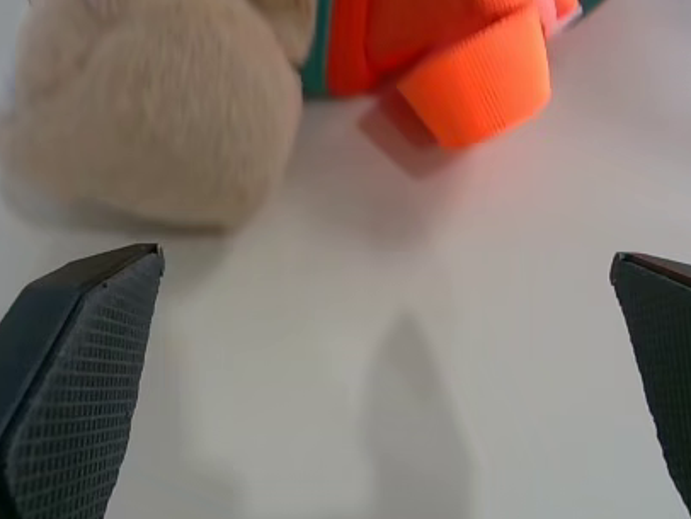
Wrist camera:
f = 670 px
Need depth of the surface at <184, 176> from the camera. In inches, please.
Estimated at 6 inches.
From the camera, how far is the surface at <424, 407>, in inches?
Maybe 6 inches.
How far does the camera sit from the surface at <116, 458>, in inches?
Approximately 3 inches.
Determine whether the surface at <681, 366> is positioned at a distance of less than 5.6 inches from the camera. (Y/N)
Y
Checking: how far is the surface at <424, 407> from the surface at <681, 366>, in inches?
Around 3 inches, point to point.
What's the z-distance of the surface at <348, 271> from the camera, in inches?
The surface at <348, 271> sits about 7 inches away.
